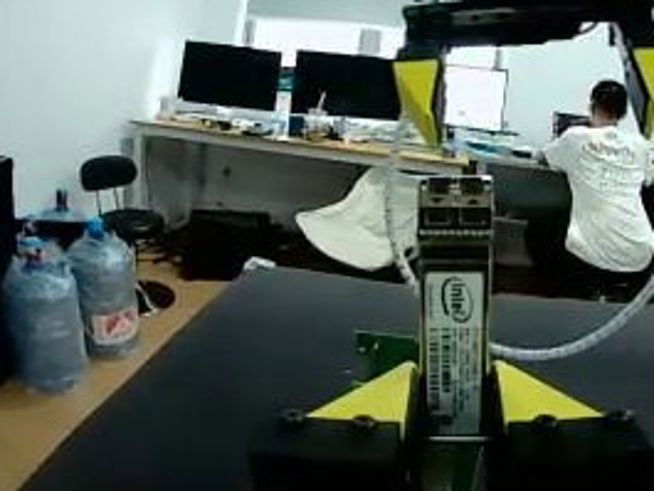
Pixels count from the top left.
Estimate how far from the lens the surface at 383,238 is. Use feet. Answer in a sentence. From the viewpoint of this photo, the surface at 383,238 is 7.1 ft away.
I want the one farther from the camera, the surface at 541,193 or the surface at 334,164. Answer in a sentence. Measured from the camera, the farther of the surface at 541,193 and the surface at 334,164 is the surface at 334,164.
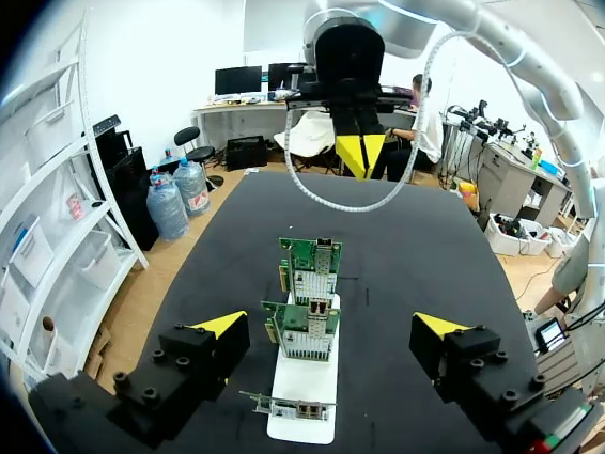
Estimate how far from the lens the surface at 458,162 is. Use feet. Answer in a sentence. From the viewpoint of this photo, the surface at 458,162 is 6.6 ft away.
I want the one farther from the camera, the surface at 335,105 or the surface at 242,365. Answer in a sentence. Measured from the camera, the farther of the surface at 335,105 and the surface at 242,365 is the surface at 242,365.
